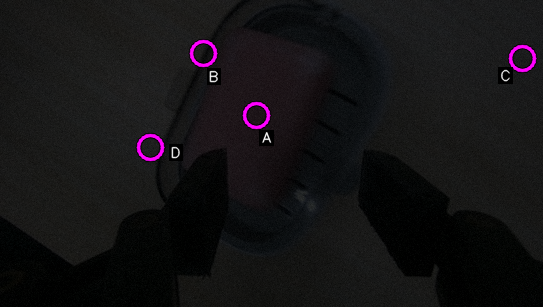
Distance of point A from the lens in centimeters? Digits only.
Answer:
15.2
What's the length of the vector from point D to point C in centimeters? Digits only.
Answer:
24.1
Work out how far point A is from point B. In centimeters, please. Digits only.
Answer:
6.7
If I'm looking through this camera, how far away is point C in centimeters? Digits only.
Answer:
16.0
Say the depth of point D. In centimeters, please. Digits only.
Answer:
20.0
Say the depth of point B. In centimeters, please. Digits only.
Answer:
18.4
